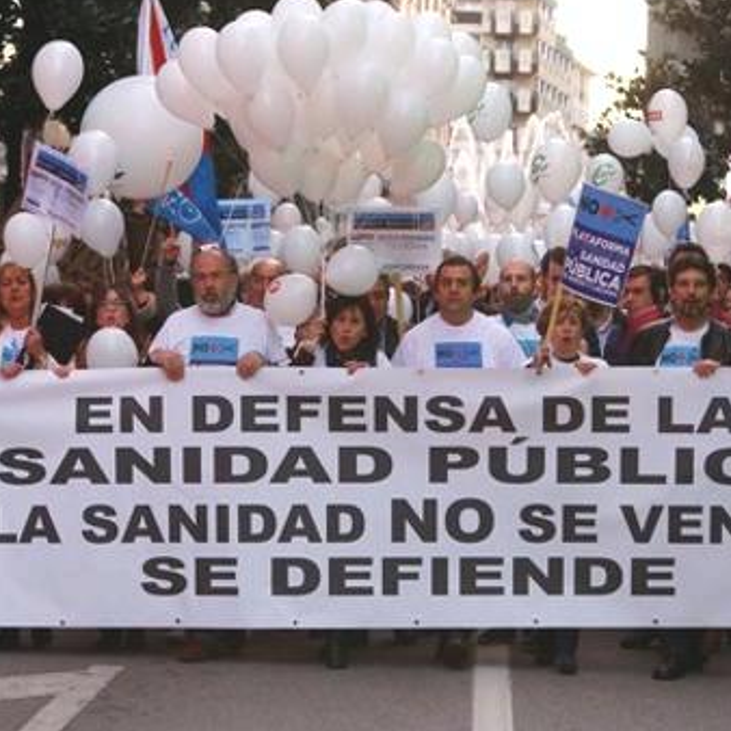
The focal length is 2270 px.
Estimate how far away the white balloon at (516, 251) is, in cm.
1734.4
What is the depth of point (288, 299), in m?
10.102
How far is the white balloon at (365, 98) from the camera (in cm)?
1099.2
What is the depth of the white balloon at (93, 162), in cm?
1189.8
